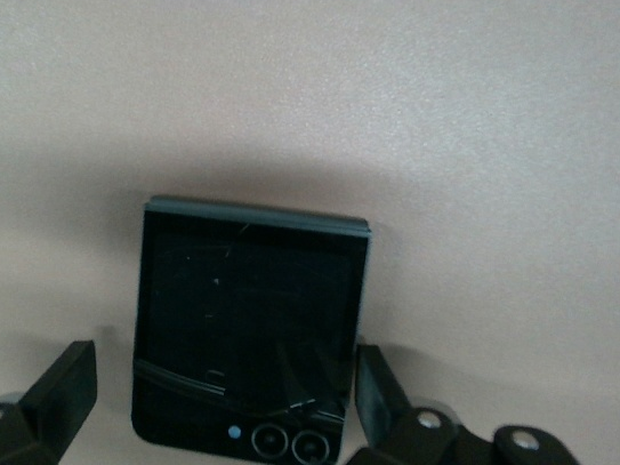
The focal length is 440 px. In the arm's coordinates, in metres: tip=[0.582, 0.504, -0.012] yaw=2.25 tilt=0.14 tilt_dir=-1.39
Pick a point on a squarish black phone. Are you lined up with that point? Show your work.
Squarish black phone: at (249, 306)
Where the gripper would land: (229, 353)
Error right in the picture: about 0.010 m
Error up in the picture: about 0.025 m
Picture right, in the arm's axes = (cos(yaw), sin(yaw)) = (cos(2.25), sin(2.25)) = (-0.628, 0.778)
Picture up, in the arm's axes = (-sin(yaw), cos(yaw)) = (-0.778, -0.628)
Move = error right * picture right + error up * picture up = 0.010 * (-0.628, 0.778) + 0.025 * (-0.778, -0.628) = (-0.026, -0.008) m
New position = tip + move = (0.582, 0.504) + (-0.026, -0.008) = (0.556, 0.496) m
Distance to move = sqrt((-0.026)^2 + (-0.008)^2) = 0.027 m
Lined up (within 0.02 m)? 0.027 >= 0.02, so no
